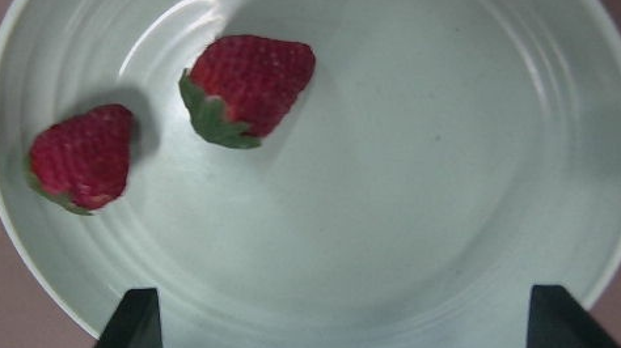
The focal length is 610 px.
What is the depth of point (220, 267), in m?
0.229
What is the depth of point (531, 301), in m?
0.138
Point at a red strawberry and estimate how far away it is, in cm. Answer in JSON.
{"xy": [243, 84], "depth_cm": 16.2}
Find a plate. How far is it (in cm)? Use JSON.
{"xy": [345, 267], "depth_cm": 22.3}
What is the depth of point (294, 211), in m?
0.213
